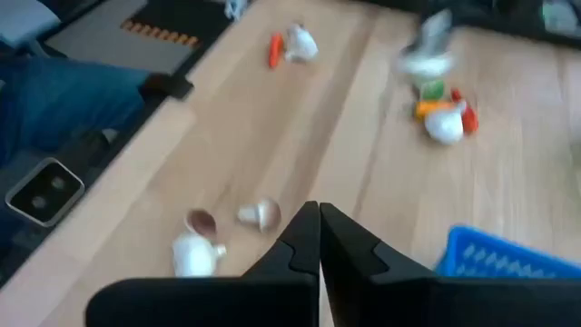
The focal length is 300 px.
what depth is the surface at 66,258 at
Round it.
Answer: around 23 cm
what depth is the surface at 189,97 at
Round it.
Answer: around 32 cm
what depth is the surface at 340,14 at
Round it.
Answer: around 42 cm
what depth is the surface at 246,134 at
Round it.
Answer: around 30 cm
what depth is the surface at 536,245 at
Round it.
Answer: around 24 cm
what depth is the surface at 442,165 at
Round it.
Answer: around 28 cm
